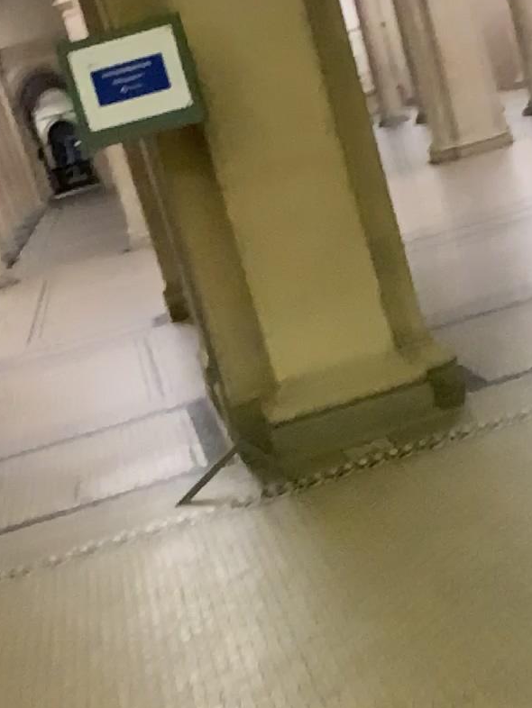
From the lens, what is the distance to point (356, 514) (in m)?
4.89

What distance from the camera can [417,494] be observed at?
193 inches

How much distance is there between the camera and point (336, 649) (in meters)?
3.77

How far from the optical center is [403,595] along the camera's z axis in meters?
4.02

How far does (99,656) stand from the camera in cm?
423
